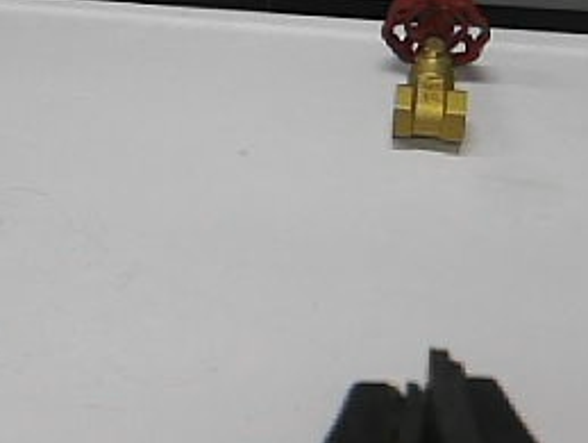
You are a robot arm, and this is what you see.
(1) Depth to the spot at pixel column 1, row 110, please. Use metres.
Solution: It's 0.527 m away.
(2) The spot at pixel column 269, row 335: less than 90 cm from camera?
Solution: Yes.
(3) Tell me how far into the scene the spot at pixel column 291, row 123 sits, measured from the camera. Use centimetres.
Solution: 52.3 cm from the camera.
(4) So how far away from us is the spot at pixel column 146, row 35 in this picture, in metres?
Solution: Maybe 0.574 m.
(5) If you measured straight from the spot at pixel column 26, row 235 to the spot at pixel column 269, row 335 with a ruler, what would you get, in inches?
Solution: Approximately 4.4 in.
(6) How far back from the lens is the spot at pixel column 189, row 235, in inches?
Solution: Its depth is about 18.4 in.
